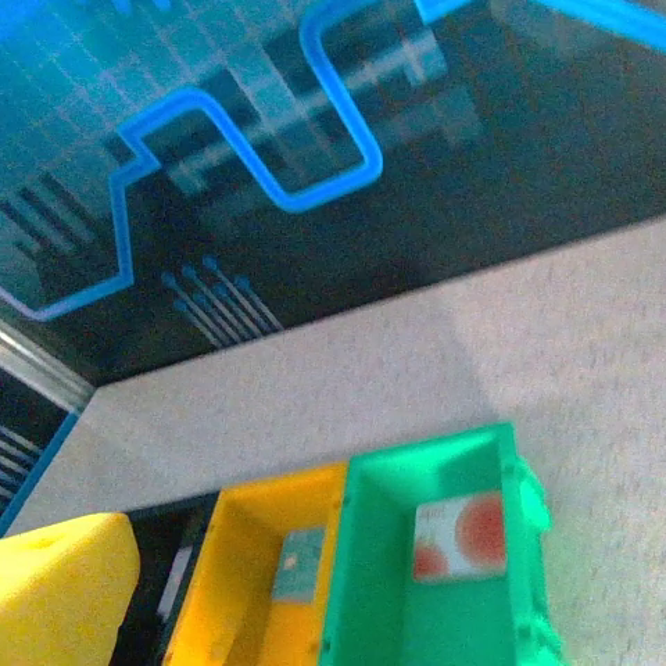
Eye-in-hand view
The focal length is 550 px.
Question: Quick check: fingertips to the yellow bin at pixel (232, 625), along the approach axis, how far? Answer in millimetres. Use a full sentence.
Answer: Along the tool axis, the yellow bin at pixel (232, 625) sits beyond the tool tip by 189 mm.

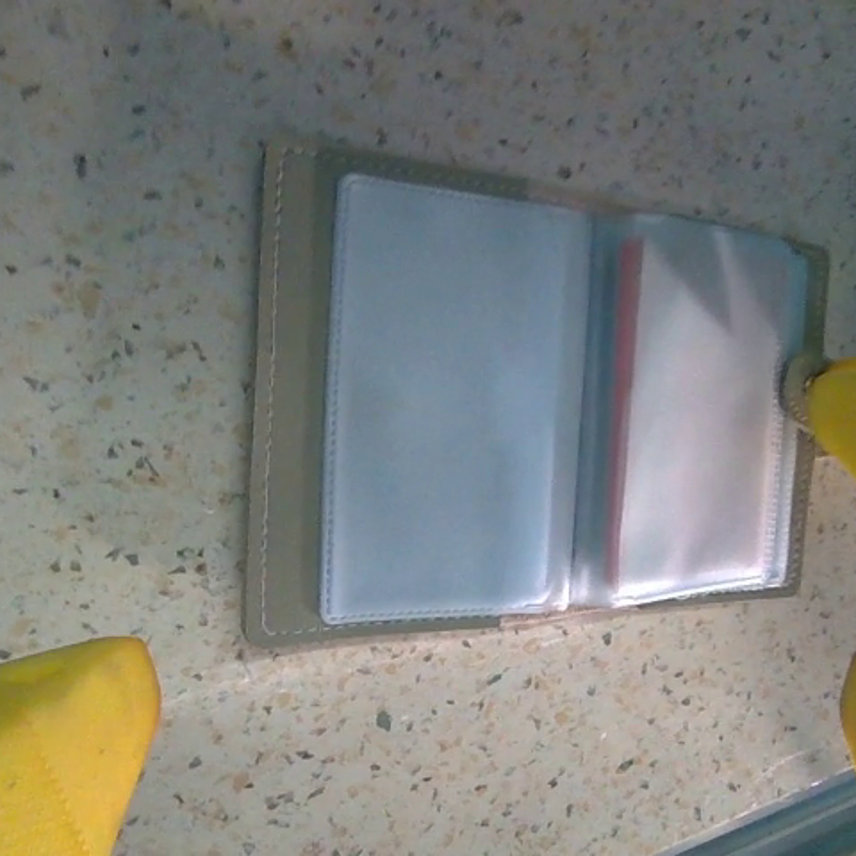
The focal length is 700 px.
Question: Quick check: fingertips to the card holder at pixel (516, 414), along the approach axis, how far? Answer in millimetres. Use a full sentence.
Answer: Along the tool axis, the card holder at pixel (516, 414) sits beyond the tool tip by 77 mm.

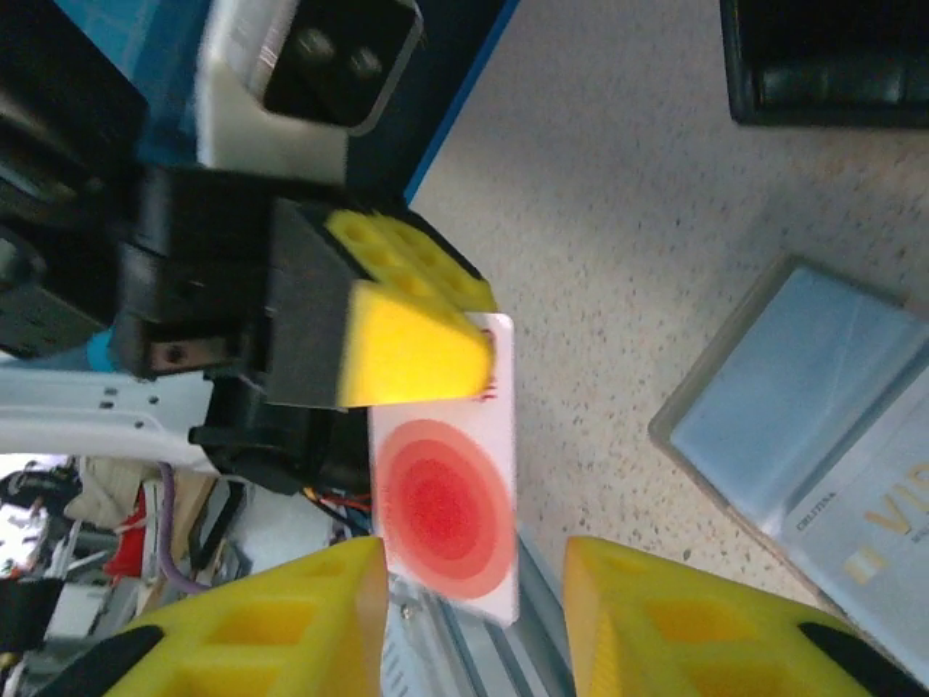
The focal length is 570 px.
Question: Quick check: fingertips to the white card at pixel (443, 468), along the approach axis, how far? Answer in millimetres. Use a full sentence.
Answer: Along the tool axis, the white card at pixel (443, 468) sits beyond the tool tip by 62 mm.

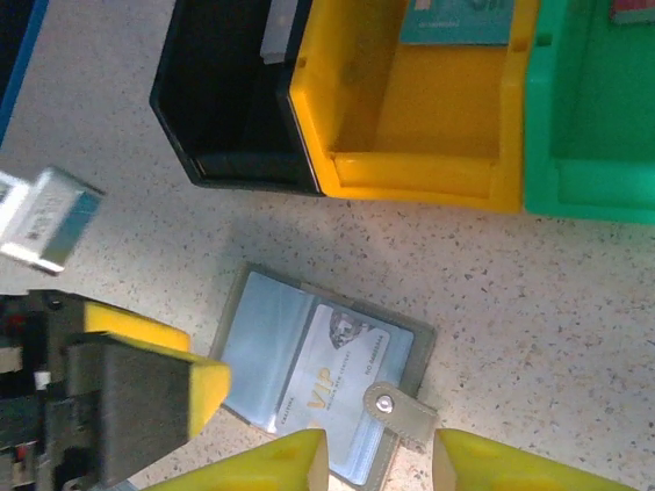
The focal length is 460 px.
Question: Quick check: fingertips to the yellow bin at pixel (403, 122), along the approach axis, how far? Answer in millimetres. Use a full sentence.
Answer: Along the tool axis, the yellow bin at pixel (403, 122) sits beyond the tool tip by 238 mm.

